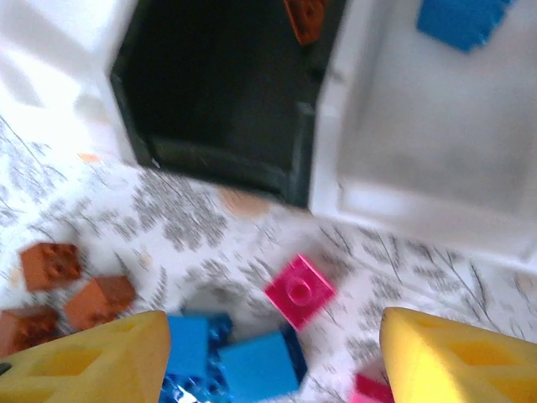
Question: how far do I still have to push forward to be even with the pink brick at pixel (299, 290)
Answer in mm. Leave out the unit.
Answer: 79

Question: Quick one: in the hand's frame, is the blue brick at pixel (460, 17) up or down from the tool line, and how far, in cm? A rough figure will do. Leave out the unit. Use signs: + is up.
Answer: +9

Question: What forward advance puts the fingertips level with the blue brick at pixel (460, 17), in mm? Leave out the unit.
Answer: 142

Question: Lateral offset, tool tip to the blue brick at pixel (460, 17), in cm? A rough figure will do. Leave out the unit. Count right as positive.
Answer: +11

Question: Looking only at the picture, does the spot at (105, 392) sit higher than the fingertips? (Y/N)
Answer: N

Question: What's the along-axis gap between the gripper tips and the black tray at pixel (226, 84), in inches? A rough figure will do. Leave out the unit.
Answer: 8

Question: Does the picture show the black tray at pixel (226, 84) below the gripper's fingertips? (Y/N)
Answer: N

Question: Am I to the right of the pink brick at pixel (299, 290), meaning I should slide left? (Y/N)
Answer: N

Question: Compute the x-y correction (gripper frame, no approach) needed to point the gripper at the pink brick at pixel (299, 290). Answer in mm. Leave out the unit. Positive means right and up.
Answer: +16, -54

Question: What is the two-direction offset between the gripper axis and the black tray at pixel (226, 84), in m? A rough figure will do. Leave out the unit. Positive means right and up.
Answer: -0.03, +0.05

